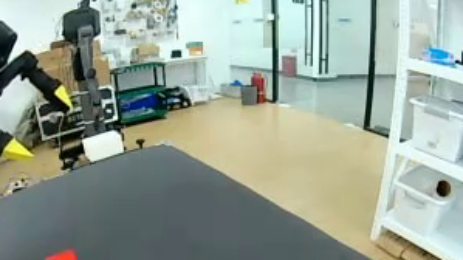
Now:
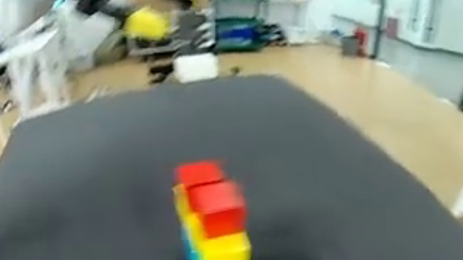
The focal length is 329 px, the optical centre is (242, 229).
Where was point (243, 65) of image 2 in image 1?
[148, 135]
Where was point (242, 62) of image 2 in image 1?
[147, 132]
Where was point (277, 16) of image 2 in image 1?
[178, 78]
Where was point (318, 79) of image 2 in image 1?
[222, 134]
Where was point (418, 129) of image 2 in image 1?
[326, 159]
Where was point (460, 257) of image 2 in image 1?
out of view
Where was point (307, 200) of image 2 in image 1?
out of view
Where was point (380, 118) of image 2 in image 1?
[286, 158]
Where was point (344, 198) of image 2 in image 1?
[219, 252]
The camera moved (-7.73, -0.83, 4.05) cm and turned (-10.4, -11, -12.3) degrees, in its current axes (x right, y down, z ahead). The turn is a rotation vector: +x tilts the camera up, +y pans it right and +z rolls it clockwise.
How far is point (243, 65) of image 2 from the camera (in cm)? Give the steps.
Same point in image 1: (148, 135)
Lens distortion: too large to triangulate
Depth: about 306.9 cm
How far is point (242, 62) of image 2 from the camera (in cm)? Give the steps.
Same point in image 1: (147, 132)
Lens distortion: too large to triangulate
Depth: about 315.0 cm
